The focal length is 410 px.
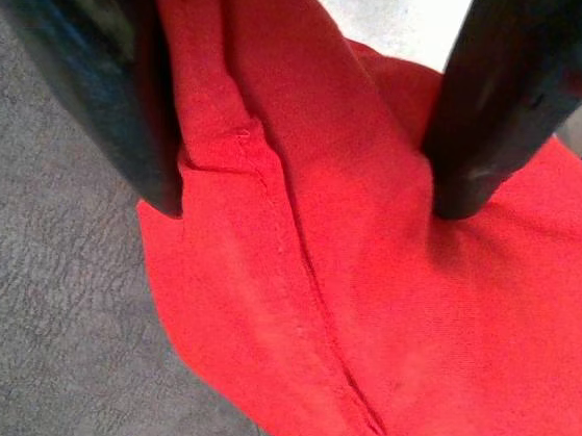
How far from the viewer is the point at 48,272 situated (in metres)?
0.16

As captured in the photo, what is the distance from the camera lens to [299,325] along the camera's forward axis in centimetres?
7.5

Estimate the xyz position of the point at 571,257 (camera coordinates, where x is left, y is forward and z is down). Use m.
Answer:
(-0.073, 0.105, 0.010)

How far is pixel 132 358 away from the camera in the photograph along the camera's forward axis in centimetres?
17.7

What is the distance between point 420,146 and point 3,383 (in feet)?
0.61

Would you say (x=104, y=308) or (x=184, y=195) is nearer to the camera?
(x=184, y=195)

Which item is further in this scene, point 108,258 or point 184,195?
point 108,258

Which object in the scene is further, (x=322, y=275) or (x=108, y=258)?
(x=108, y=258)

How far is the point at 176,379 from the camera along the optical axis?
18.6 cm

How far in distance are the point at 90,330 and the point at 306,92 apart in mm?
147

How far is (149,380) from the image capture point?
0.18m

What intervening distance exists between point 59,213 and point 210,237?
112mm

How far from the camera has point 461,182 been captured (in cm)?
7.9

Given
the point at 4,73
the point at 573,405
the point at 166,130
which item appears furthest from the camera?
the point at 4,73

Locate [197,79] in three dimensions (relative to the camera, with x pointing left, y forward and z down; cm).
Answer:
(1.5, 6.6, -2.2)

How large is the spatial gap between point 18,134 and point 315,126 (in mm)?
132

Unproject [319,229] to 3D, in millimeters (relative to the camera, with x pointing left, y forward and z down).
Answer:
(-5, 72, 2)

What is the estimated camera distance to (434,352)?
0.271 ft

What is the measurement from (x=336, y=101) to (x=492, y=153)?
0.092ft

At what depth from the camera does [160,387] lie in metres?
0.18

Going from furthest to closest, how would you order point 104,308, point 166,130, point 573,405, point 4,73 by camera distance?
point 104,308
point 4,73
point 573,405
point 166,130

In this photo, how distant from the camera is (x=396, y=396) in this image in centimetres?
8.2
